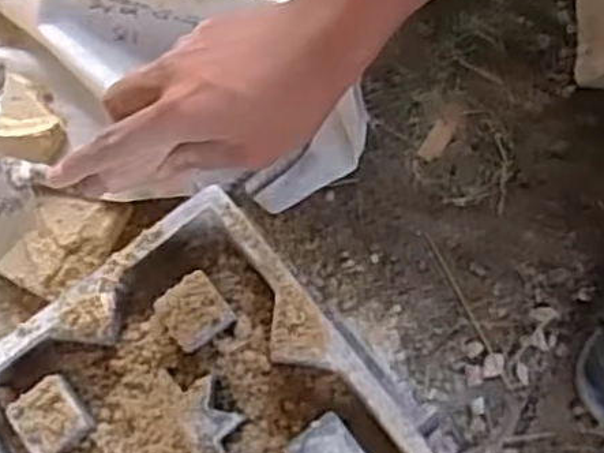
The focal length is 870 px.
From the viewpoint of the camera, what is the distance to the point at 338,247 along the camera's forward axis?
71.5 cm

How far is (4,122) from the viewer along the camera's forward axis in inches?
26.33

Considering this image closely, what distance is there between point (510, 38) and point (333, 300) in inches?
10.43

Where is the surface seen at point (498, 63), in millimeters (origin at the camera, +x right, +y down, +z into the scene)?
(163, -138, 736)

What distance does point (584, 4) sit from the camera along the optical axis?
69.5 centimetres

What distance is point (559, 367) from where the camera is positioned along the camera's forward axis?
2.274 feet

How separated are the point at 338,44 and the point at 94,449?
31.1cm

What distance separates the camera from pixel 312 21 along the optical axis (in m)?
0.430

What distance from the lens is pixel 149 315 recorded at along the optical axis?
591 millimetres

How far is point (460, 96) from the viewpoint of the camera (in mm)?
736

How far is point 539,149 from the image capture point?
0.729m

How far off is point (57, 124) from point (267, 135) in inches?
11.43

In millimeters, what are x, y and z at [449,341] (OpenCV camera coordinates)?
(112, 87, 699)

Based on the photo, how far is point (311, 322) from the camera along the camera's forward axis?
560mm

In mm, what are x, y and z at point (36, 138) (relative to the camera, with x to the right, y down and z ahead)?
(-207, -69, 659)
